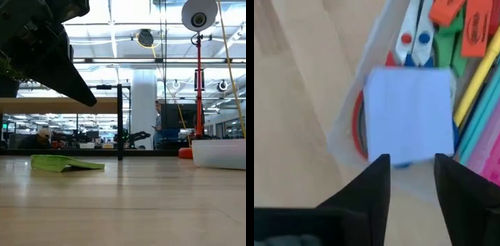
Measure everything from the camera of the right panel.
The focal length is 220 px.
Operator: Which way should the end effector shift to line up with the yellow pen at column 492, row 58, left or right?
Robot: right
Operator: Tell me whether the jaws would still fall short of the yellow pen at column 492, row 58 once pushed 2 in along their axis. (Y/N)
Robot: Y
